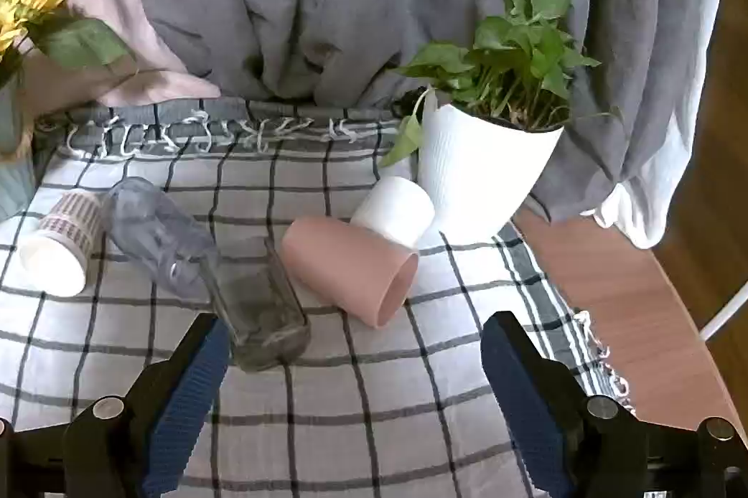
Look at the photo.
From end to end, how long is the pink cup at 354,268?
Looks like 4.7 inches.

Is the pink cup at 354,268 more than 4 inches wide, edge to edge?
Nope.

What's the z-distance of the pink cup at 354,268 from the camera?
13.5 inches from the camera.

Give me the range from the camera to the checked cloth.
10.3 inches.

